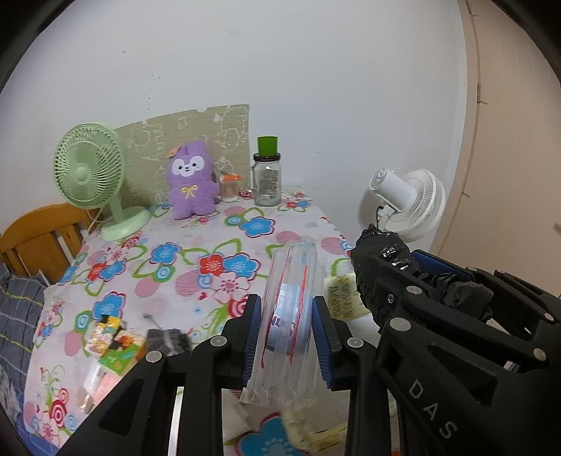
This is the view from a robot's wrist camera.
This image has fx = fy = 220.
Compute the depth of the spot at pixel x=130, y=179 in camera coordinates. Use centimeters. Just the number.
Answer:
55
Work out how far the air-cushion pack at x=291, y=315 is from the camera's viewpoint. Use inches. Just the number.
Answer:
4
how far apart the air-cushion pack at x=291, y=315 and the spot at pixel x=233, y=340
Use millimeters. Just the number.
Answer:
41
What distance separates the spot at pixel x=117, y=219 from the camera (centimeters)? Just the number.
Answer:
49
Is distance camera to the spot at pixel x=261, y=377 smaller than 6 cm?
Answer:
no
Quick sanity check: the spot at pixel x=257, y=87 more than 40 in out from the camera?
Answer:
no
